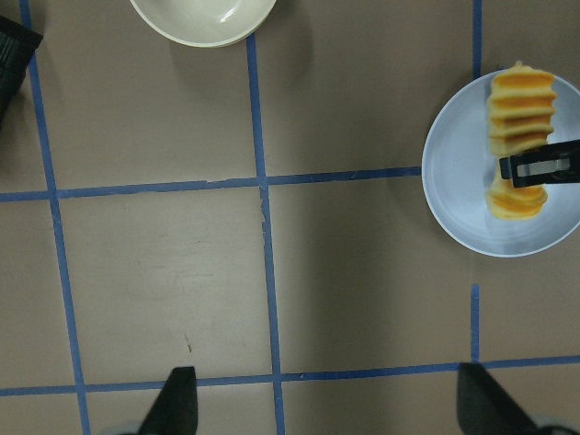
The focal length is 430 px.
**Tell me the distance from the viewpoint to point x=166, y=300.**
Roughly 50.5 cm from the viewpoint.

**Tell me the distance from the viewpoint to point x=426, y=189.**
Roughly 45.7 cm from the viewpoint.

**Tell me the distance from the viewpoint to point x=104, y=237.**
Roughly 49.4 cm from the viewpoint.

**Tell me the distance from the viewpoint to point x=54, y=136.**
Roughly 47.7 cm from the viewpoint.

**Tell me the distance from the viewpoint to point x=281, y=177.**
Roughly 48.3 cm from the viewpoint.

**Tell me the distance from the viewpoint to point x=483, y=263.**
Roughly 49.9 cm from the viewpoint.

